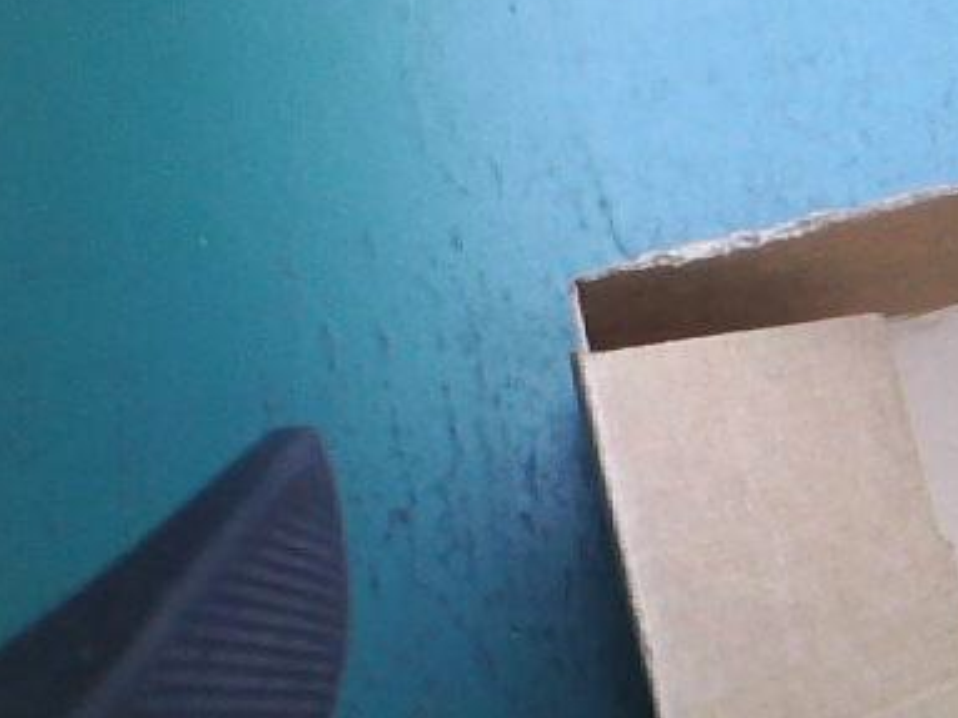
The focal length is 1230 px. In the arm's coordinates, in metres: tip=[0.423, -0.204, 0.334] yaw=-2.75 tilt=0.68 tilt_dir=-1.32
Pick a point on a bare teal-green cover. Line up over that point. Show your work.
Bare teal-green cover: at (241, 13)
Where the gripper would land: (573, 555)
Error right in the picture ~ -0.107 m
Error up in the picture ~ 0.172 m
Picture right, in the arm's axes = (cos(yaw), sin(yaw)) = (cos(-2.75), sin(-2.75)) = (-0.924, -0.382)
Picture up, in the arm's axes = (-sin(yaw), cos(yaw)) = (0.382, -0.924)
Move = error right * picture right + error up * picture up = -0.107 * (-0.924, -0.382) + 0.172 * (0.382, -0.924) = (0.165, -0.118) m
Goal = tip + move = (0.423, -0.204) + (0.165, -0.118) = (0.588, -0.322) m
Distance to move = sqrt(0.165**2 + (-0.118)**2) = 0.203 m
Lined up already (within 0.02 m)? 0.203 >= 0.02, so no
